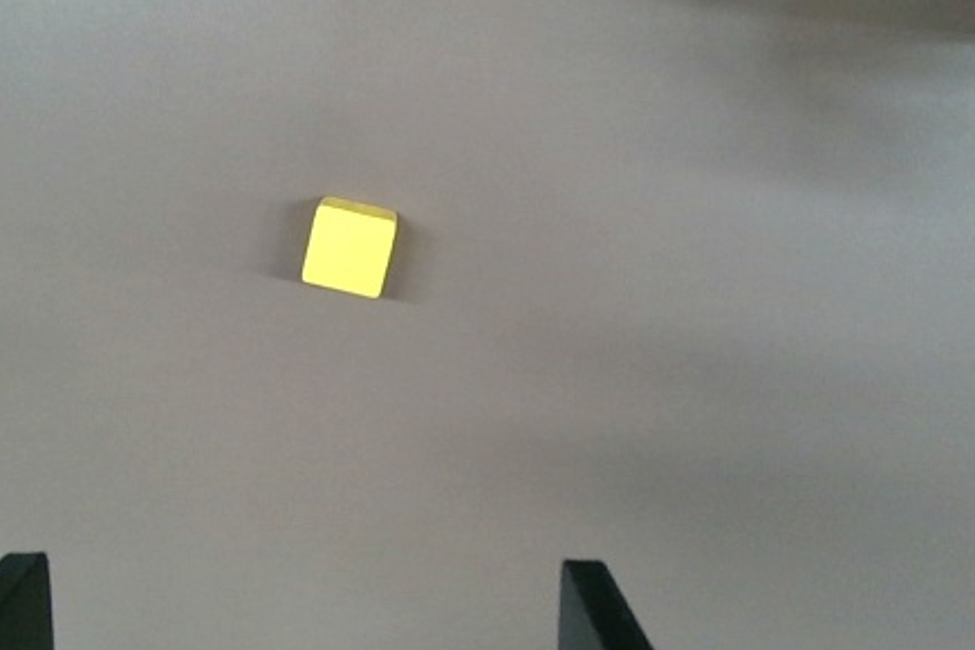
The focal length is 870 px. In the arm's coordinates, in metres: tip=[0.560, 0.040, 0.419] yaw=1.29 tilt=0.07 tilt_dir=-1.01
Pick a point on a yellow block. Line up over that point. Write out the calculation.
Yellow block: pixel (353, 234)
Where the gripper would land: (374, 263)
Error right in the image ≈ -0.014 m
Error up in the image ≈ 0.018 m
Image right, in the arm's axes = (cos(yaw), sin(yaw)) = (cos(1.29), sin(1.29)) = (0.277, 0.961)
Image up, in the arm's axes = (-sin(yaw), cos(yaw)) = (-0.961, 0.277)
Move = error right × image right + error up × image up = -0.014 × (0.277, 0.961) + 0.018 × (-0.961, 0.277) = (-0.021, -0.008) m
Goal = tip + move = (0.560, 0.040) + (-0.021, -0.008) = (0.539, 0.032) m
Distance to move = √((-0.021)² + (-0.008)²) = 0.022 m
Lined up already (within 0.02 m)? 0.022 ≥ 0.02, so no
